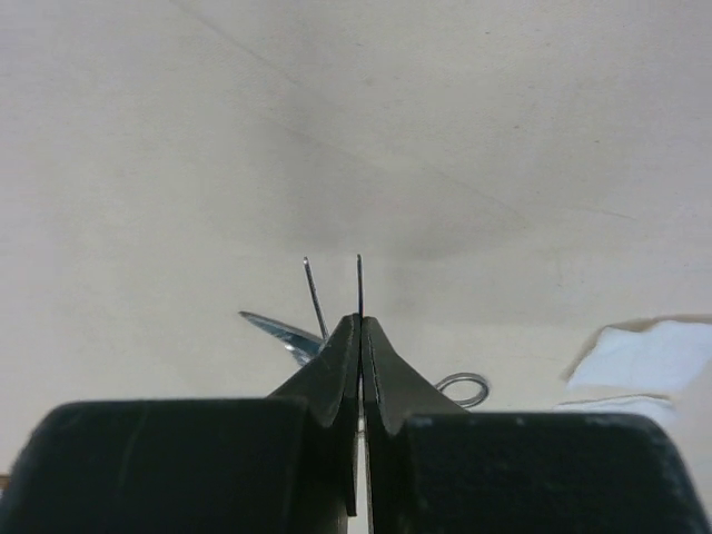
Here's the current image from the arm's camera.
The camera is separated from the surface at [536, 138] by 14.6 cm.
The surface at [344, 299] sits 19.0 cm from the camera.
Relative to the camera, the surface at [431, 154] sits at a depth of 14.9 cm.
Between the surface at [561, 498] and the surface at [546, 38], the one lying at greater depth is the surface at [546, 38].
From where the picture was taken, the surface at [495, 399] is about 23.8 cm away.
